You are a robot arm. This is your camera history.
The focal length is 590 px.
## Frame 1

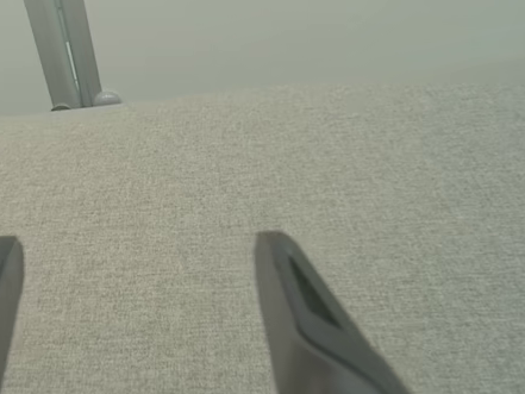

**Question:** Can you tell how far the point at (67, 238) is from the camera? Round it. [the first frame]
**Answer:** roughly 29 centimeters

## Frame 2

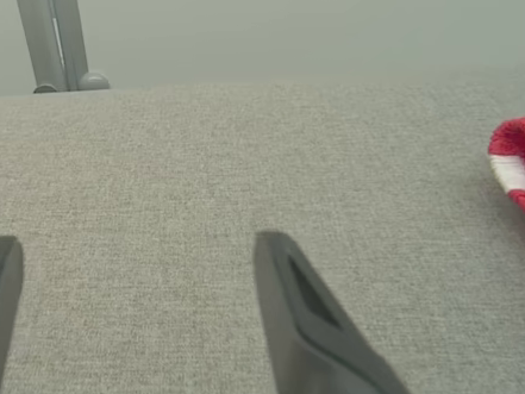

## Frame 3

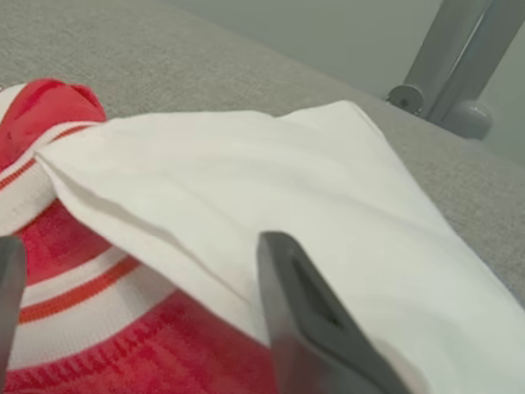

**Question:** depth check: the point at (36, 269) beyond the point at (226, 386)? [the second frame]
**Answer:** yep

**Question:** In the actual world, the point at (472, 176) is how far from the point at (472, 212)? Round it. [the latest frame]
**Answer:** roughly 3 centimeters

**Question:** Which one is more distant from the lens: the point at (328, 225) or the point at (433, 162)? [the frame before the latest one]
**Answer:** the point at (433, 162)

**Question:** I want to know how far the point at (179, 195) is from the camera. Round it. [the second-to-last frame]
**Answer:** roughly 29 centimeters

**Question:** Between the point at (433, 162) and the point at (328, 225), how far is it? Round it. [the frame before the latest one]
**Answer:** roughly 8 centimeters

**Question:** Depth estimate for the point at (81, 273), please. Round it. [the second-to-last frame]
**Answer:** roughly 24 centimeters

